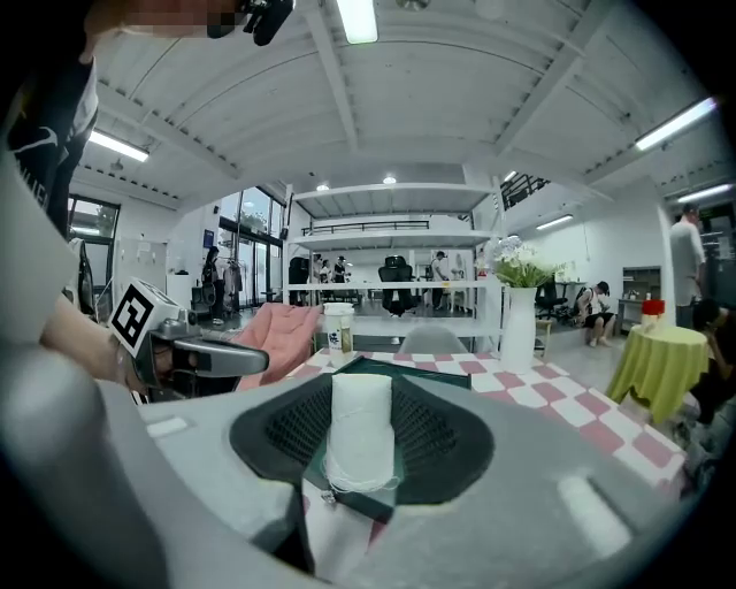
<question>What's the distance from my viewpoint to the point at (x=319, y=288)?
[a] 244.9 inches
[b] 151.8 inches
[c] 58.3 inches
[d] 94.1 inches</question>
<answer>c</answer>
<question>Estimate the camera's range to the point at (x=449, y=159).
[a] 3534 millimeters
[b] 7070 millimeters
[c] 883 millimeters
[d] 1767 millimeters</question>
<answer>d</answer>
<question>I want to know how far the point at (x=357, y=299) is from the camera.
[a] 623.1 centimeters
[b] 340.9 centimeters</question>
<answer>a</answer>
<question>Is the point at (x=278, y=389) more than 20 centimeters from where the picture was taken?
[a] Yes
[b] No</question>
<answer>b</answer>
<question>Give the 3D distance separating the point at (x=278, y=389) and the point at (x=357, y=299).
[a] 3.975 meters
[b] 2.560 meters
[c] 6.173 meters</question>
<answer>c</answer>
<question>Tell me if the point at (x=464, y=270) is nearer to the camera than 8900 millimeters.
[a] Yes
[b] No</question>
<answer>a</answer>
